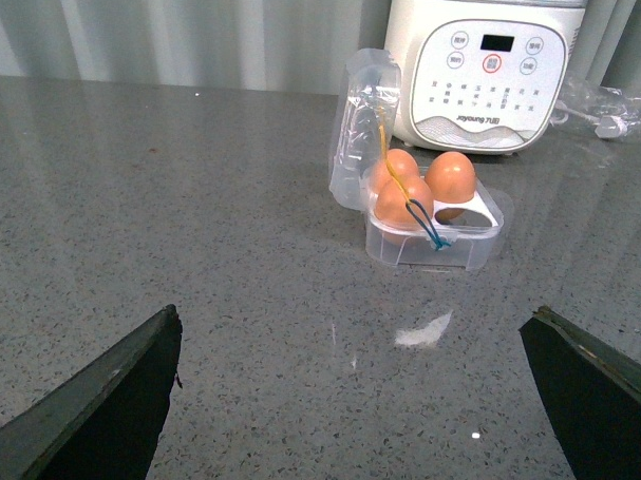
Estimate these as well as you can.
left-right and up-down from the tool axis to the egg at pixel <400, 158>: Right: 0.06 metres, then down: 0.05 metres.
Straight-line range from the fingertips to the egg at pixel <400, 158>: 0.26 metres.
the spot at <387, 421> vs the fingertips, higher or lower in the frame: Lower.
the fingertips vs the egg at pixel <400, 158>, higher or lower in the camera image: Lower.
